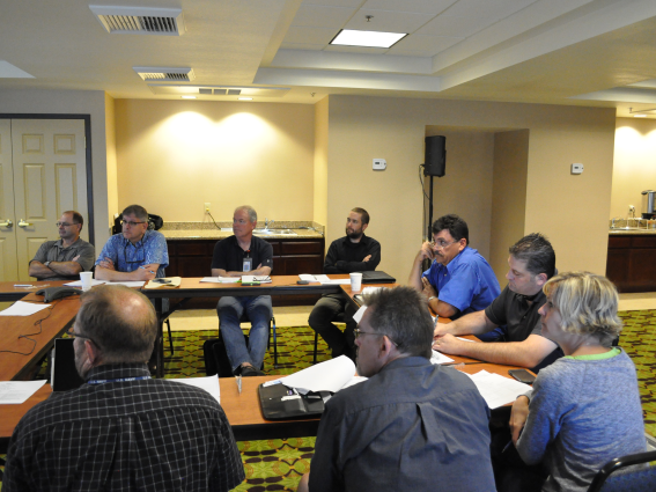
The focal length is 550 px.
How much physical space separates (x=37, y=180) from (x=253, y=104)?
8.46ft

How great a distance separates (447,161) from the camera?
7323 millimetres

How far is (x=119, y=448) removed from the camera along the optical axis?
124 cm

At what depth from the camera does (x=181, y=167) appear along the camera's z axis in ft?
21.8

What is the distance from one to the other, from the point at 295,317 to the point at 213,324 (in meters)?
0.89

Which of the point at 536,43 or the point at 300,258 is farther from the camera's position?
the point at 300,258

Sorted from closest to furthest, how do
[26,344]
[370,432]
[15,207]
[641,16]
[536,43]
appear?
1. [370,432]
2. [26,344]
3. [641,16]
4. [536,43]
5. [15,207]

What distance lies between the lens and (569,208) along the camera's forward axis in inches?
270

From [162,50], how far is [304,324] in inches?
115

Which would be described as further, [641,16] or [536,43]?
[536,43]

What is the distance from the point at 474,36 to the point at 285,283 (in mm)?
2687

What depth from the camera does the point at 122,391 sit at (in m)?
1.28

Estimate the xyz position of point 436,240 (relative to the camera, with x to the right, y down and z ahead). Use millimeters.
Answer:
(680, -36, 3394)

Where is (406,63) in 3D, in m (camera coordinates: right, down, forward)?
(0.80, -1.86, 5.52)

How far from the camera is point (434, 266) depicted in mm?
3725

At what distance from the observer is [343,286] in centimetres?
404

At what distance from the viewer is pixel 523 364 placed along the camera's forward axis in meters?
2.33

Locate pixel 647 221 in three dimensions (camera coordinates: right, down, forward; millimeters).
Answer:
(4495, -342, 7600)

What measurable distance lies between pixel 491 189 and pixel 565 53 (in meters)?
3.59

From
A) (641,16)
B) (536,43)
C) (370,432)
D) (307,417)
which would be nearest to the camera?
(370,432)

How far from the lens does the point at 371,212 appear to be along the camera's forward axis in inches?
252

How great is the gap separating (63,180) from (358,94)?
3.37 m

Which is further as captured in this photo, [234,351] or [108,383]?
[234,351]
